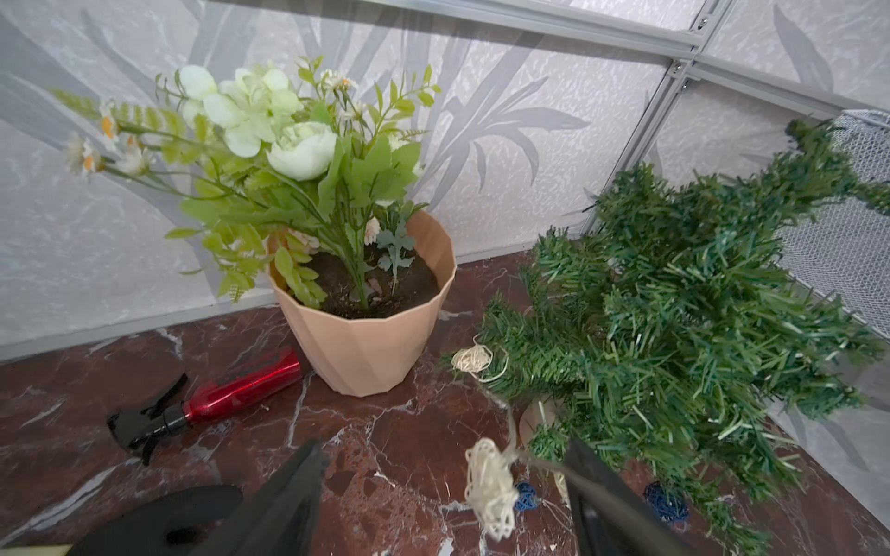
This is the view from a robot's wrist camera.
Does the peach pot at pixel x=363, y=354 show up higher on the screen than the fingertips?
Yes.

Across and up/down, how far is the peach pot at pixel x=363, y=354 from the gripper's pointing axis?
Left 0.079 meters, down 0.116 meters.

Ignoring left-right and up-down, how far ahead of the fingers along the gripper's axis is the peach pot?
0.181 meters.

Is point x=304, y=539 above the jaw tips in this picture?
No.

